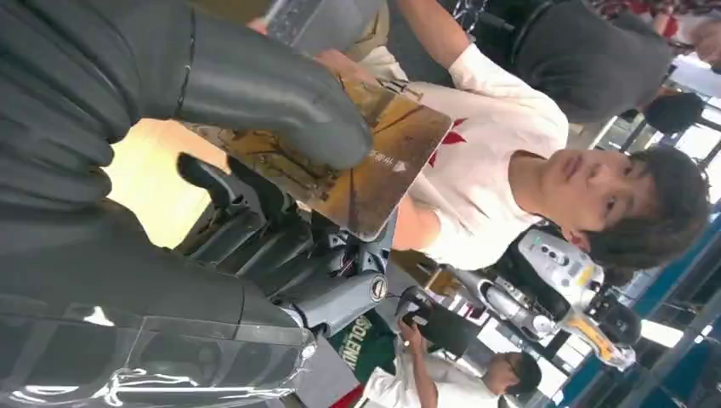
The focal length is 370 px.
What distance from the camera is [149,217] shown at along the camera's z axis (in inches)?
19.68

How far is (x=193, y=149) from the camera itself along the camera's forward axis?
502mm
